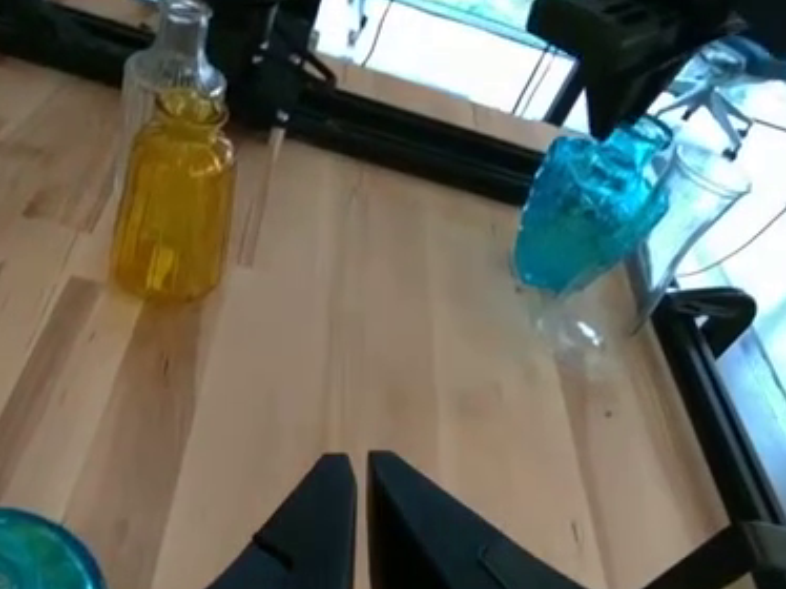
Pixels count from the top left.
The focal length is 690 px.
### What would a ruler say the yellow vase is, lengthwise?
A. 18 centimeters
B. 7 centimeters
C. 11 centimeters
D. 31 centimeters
C

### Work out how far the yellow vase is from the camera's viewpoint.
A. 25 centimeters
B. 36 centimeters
B

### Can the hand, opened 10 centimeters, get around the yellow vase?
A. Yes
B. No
A

